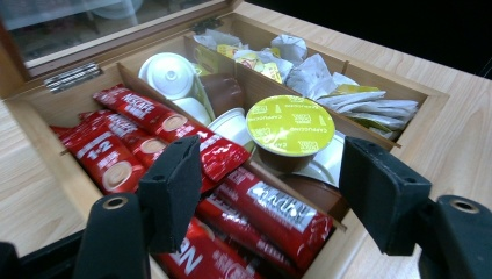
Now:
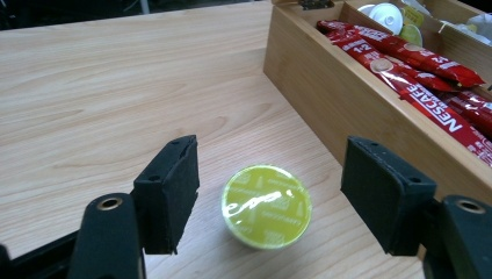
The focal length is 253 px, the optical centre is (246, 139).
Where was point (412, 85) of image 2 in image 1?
hidden
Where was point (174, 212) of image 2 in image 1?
on the gripper
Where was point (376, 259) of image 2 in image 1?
out of view
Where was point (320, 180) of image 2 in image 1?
out of view
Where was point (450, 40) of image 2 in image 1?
[246, 78]
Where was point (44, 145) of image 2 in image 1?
out of view
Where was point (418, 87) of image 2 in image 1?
hidden
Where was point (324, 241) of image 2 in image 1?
out of view
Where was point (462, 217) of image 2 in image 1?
on the gripper
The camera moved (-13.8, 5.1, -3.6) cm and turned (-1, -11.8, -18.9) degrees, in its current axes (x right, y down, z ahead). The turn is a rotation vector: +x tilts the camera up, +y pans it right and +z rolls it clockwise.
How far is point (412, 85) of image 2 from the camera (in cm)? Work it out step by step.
Match in image 1: hidden, so can't triangulate
Depth ≈ 16.5 cm
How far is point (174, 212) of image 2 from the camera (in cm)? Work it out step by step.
Match in image 1: it moves with the camera, so can't triangulate
Depth ≈ 6.8 cm
